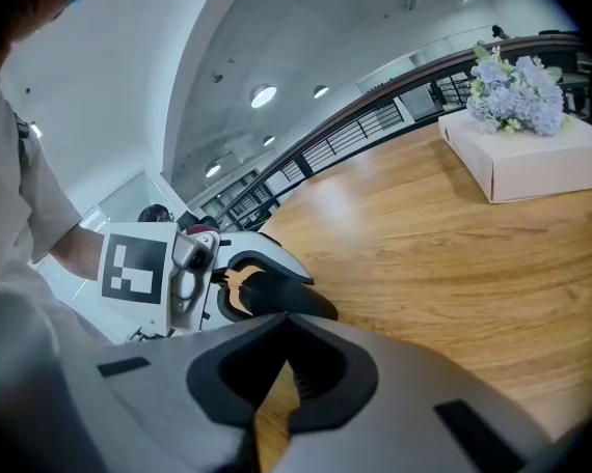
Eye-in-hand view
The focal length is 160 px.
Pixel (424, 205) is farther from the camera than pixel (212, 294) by 6.7 cm.
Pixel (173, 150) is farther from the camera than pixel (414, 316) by 159.3 cm.
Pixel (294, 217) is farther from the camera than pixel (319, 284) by 29.8 cm.
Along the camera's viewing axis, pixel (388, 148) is 49.2 cm out.
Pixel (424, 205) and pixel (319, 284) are 20.0 cm apart.
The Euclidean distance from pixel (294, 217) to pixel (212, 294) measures 40.8 cm.
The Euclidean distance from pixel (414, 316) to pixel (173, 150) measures 275.9 cm.
